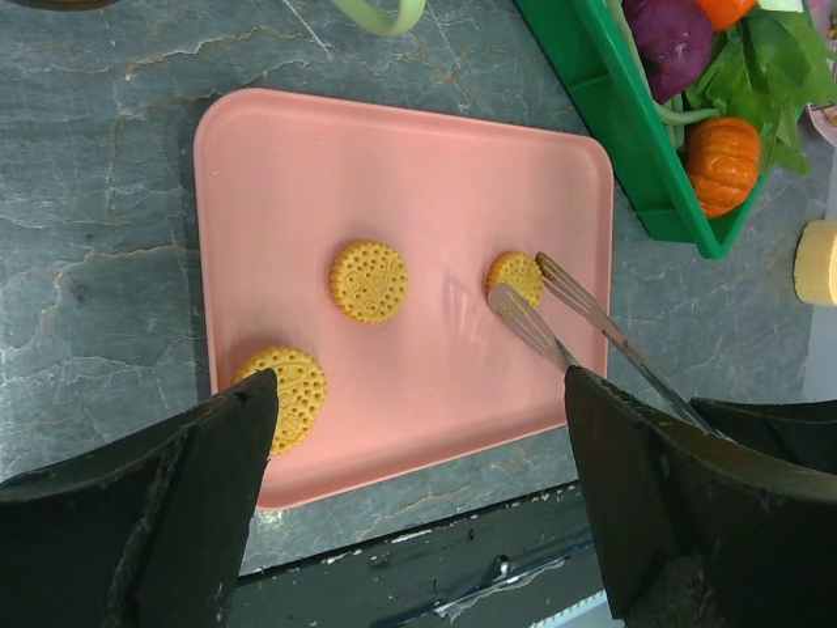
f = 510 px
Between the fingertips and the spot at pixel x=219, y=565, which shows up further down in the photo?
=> In the photo, the spot at pixel x=219, y=565 appears further down.
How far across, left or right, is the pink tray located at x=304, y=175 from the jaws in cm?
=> Approximately 6.3 cm to the left.
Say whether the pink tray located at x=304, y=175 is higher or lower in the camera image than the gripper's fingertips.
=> In the camera image, the pink tray located at x=304, y=175 appears higher than the gripper's fingertips.
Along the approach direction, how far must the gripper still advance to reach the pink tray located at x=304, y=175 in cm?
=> Roughly 15.5 cm.
